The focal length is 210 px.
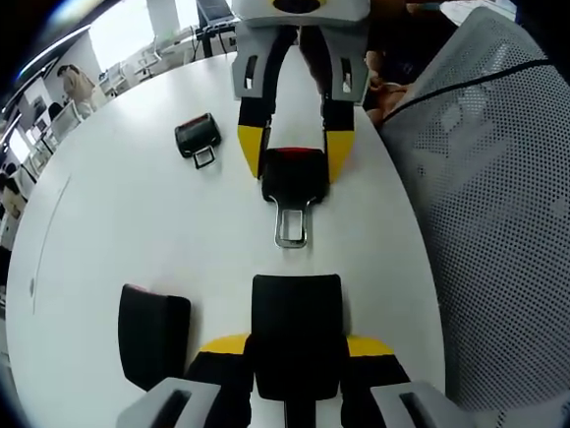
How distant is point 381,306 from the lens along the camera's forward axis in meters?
0.126

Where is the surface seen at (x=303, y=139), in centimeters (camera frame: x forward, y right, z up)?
(21.4, 1.9, 8.1)

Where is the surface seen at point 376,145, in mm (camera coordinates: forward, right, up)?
(210, 102, 80)

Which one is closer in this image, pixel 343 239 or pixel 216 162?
pixel 343 239

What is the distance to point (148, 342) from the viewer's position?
0.094 meters

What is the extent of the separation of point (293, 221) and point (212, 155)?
0.363ft

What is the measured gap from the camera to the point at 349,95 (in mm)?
129

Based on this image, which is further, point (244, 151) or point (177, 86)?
point (177, 86)

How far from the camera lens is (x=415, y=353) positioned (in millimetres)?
104

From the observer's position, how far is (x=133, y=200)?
7.43 inches

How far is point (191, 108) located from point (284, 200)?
9.82 inches

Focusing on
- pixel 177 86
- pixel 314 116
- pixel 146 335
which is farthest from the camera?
pixel 177 86

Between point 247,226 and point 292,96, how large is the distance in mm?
213

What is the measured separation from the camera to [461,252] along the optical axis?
0.120m

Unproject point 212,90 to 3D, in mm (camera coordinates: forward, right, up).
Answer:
(311, -130, 225)

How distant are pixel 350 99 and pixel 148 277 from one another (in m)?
0.212

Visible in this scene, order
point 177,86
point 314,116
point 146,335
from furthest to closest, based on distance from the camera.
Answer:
point 177,86
point 314,116
point 146,335

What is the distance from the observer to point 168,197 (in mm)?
185

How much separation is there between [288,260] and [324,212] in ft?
0.164

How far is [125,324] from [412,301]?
0.212 m

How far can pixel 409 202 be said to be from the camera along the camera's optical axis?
170 millimetres

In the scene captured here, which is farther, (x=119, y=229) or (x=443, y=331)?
(x=119, y=229)

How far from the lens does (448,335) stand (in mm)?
108
